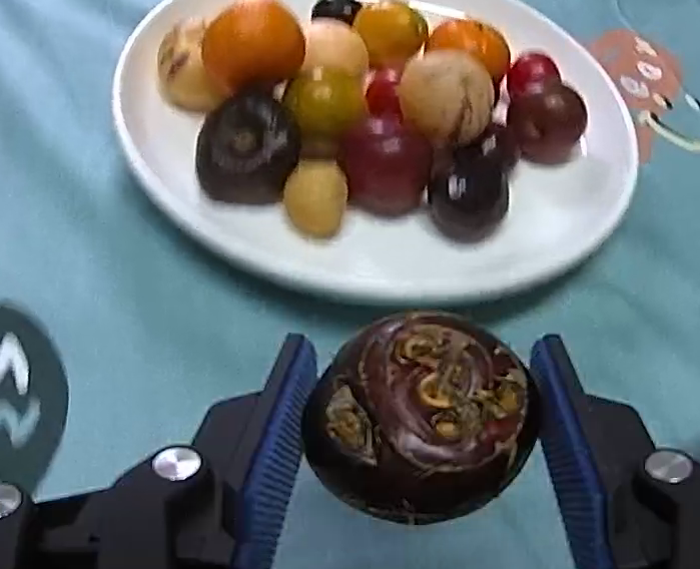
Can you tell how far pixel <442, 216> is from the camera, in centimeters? 24.8
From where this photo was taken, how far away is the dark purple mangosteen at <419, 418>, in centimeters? 10.3
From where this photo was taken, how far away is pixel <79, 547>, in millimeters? 75
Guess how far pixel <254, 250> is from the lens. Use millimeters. 209
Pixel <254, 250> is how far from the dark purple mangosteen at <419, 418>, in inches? 4.7
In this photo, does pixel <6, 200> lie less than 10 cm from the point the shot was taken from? No
